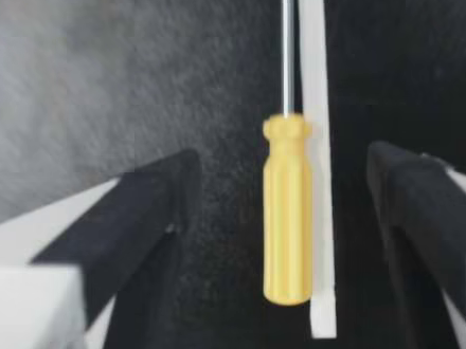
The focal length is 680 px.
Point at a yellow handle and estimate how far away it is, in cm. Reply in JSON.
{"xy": [287, 176], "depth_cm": 24.4}
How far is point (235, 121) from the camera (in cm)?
25.4
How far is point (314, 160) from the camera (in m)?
0.25
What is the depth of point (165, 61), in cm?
25.6
